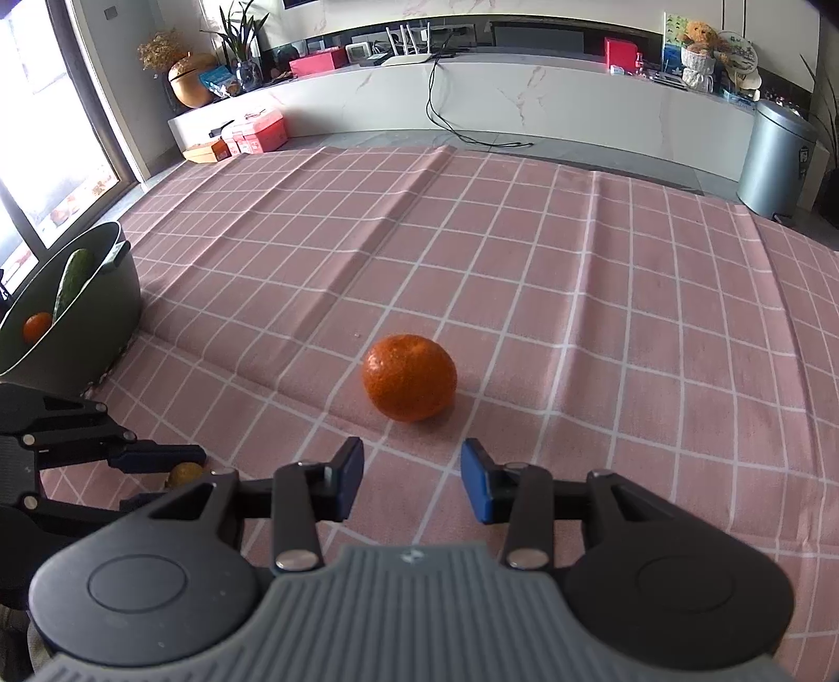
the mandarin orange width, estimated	4.6 centimetres
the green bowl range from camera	24.7 centimetres
